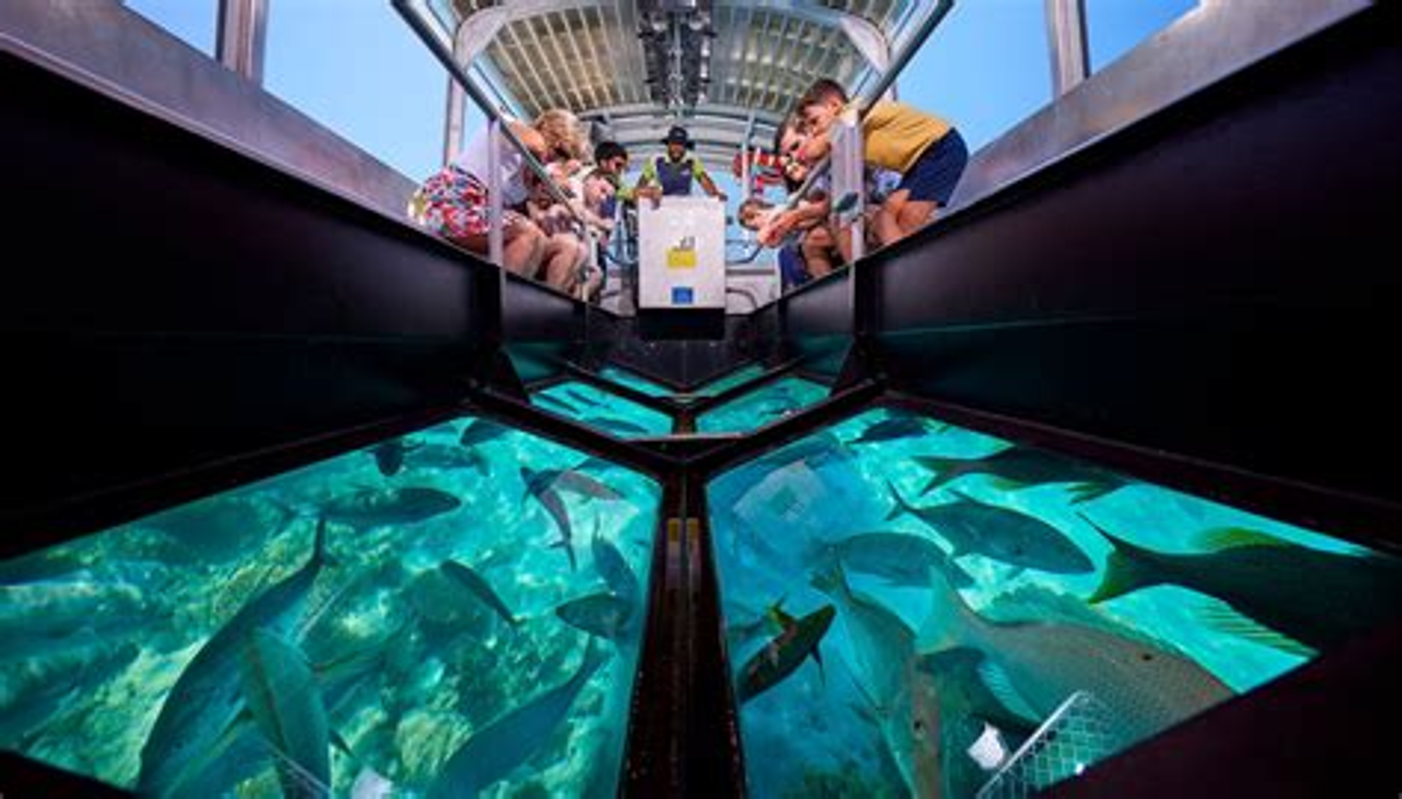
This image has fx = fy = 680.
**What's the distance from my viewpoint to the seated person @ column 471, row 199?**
Roughly 11.6 feet from the viewpoint.

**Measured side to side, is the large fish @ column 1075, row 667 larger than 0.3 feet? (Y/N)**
Y

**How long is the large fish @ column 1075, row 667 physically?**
It comes to about 2.0 feet.

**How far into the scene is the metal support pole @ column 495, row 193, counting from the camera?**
It's about 10.7 feet away.

